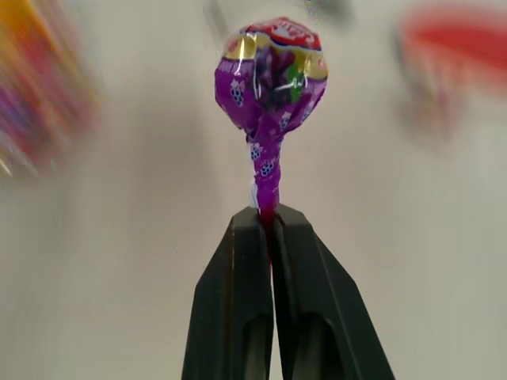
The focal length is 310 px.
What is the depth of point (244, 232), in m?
0.08
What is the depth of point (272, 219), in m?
0.09
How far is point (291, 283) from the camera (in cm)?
6.3
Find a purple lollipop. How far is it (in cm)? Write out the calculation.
Location: (271, 74)
Edge pixels: (215, 91), (299, 126)
Apparent span = sqrt((299 - 215)**2 + (126 - 91)**2) = 91 px
Physical span ~ 2.4 cm
Distance from the camera = focal length * physical span / apparent span = 310 * 2.4 / 91 = 8.2 cm
